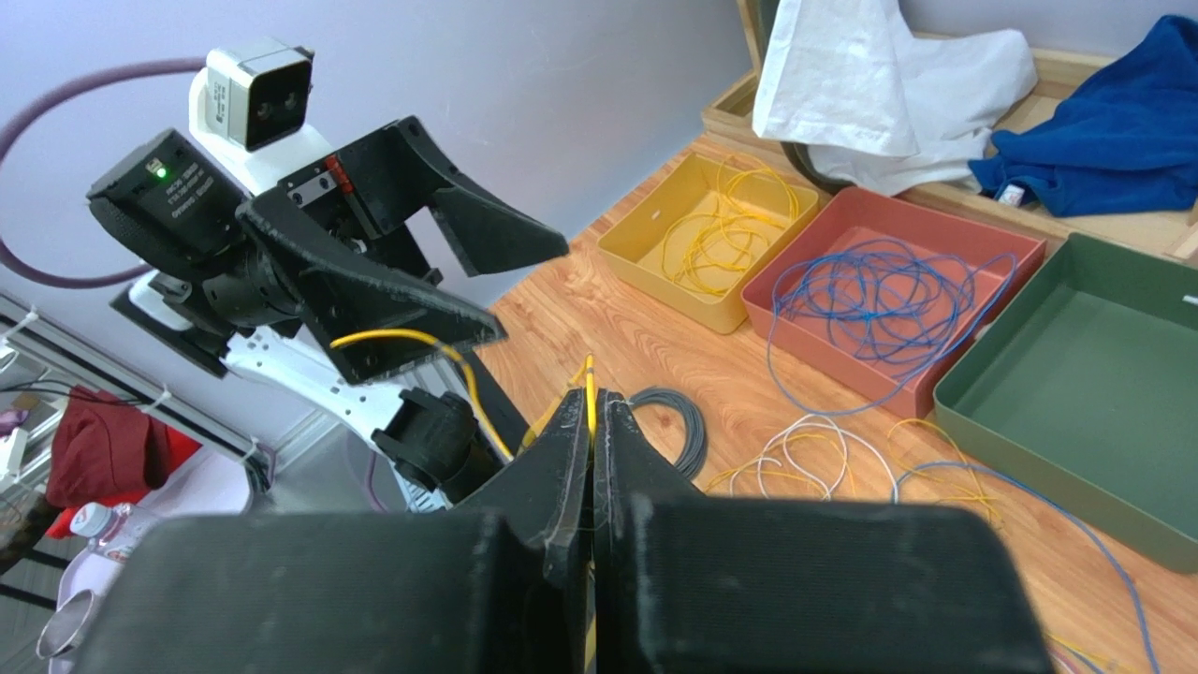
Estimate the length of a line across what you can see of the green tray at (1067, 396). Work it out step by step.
True size: about 20.8 cm
Edges: (1054, 501), (1188, 268)
Apparent size = sqrt((1188 - 1054)^2 + (501 - 268)^2) = 269 px
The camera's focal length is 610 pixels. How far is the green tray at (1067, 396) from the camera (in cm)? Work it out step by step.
Depth = focal length * true size / apparent size = 610 * 20.8 / 269 = 47.2 cm
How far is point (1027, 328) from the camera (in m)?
0.530
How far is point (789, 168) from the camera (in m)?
0.773
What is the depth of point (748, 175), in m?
0.732
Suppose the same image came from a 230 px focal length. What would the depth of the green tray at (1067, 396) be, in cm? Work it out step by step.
Depth = focal length * true size / apparent size = 230 * 20.8 / 269 = 17.8 cm
